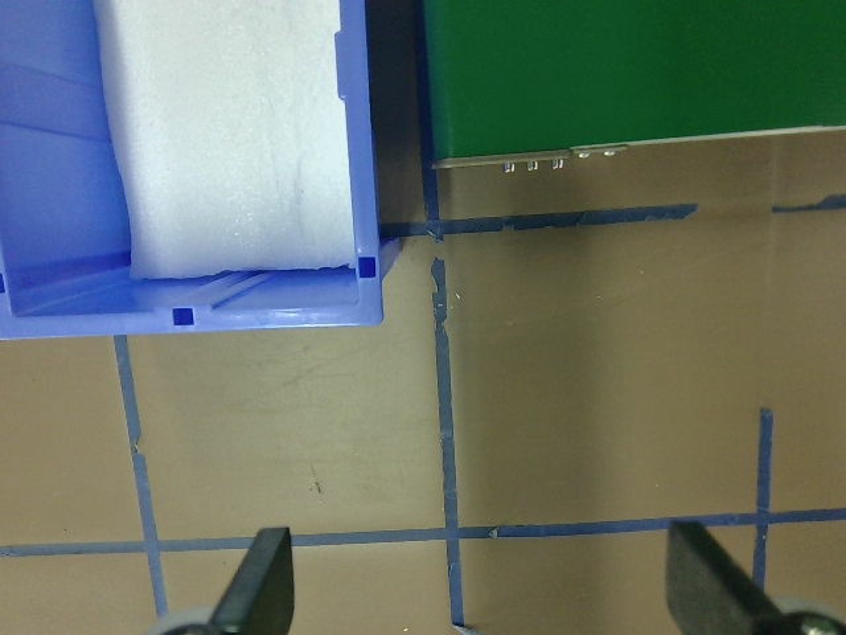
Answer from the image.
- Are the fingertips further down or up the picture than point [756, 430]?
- down
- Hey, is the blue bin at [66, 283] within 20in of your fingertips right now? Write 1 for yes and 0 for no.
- 1
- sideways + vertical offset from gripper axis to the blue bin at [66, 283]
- left 8.8in, up 2.2in
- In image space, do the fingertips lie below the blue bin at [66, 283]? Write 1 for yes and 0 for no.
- 1
